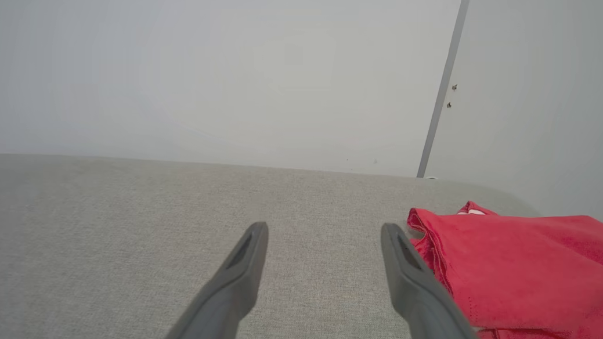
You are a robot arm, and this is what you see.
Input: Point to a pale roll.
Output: I can't find the pale roll in this picture.
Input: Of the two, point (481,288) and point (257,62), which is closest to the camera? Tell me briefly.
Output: In the comparison between point (481,288) and point (257,62), the closer to the camera is point (481,288).
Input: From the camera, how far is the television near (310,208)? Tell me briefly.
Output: I can't find the television in this picture.
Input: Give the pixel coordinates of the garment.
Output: (542,279)
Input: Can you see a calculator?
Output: No
